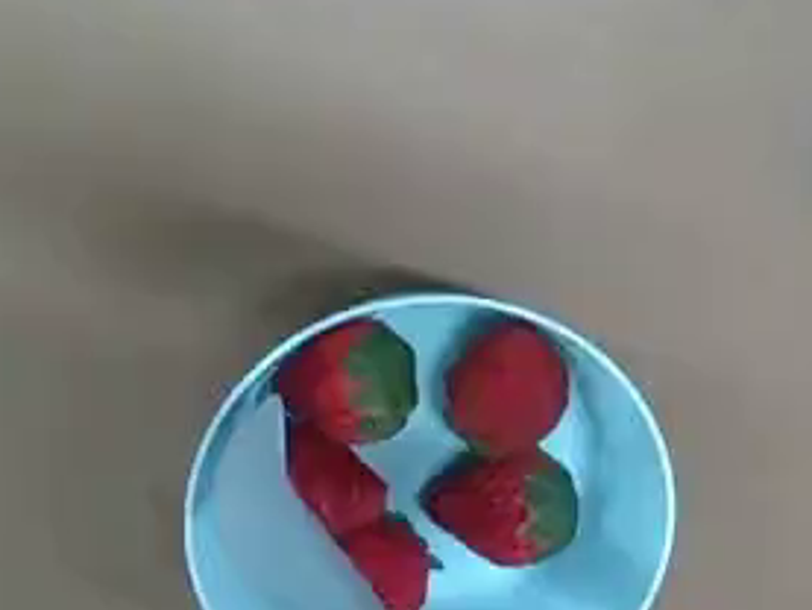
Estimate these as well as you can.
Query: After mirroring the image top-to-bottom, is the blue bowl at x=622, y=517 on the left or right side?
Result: Right
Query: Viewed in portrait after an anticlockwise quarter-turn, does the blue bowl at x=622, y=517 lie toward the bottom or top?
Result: Top
